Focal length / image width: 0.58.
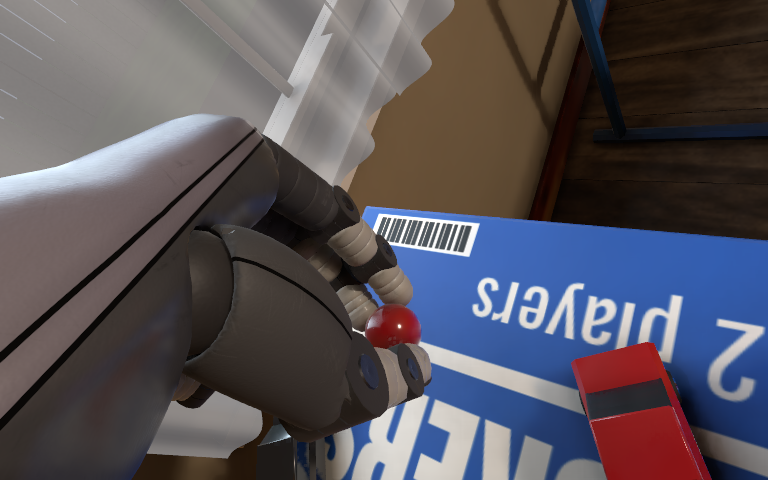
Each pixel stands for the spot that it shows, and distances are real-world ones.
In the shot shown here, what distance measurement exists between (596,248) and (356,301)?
10.2cm

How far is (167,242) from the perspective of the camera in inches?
2.61

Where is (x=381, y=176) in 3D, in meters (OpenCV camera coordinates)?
(-0.003, -0.075, 0.531)

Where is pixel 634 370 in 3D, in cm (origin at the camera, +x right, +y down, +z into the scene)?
(8.4, 4.4, 15.2)

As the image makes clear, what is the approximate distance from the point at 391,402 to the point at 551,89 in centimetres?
90.7

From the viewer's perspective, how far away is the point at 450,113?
62.8 centimetres

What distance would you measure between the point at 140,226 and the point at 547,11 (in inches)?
37.16

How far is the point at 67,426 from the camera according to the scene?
47 millimetres

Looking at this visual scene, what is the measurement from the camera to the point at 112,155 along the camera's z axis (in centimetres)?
7.8

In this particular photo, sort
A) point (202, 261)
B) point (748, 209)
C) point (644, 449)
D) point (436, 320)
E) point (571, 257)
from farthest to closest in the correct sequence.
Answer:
1. point (748, 209)
2. point (436, 320)
3. point (571, 257)
4. point (644, 449)
5. point (202, 261)

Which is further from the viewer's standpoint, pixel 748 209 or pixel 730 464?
pixel 748 209

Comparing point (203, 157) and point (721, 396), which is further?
point (721, 396)

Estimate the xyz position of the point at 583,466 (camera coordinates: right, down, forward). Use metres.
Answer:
(0.071, 0.080, 0.161)

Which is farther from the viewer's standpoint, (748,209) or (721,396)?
(748,209)

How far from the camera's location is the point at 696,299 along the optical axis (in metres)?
0.162

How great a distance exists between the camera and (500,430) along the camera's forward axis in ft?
0.594

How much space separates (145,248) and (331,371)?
44 mm

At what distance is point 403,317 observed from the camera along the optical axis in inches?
6.55

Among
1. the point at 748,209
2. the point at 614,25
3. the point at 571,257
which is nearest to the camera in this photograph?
the point at 571,257

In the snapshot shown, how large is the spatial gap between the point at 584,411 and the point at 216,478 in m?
0.364

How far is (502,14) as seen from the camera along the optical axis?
710 millimetres

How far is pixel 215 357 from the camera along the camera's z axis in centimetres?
7.5

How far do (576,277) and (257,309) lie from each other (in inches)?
5.98
